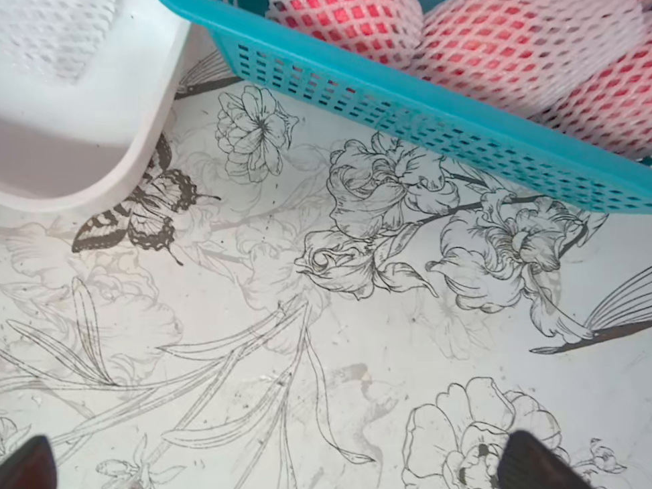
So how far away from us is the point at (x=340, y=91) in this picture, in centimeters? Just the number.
25.5

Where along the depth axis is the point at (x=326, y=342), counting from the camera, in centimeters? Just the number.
28.5

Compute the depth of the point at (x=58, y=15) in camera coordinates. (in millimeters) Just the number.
228

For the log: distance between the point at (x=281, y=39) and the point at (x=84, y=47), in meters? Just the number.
0.147

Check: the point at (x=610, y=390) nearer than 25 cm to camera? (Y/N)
N

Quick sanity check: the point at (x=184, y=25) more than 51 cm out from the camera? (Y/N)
N

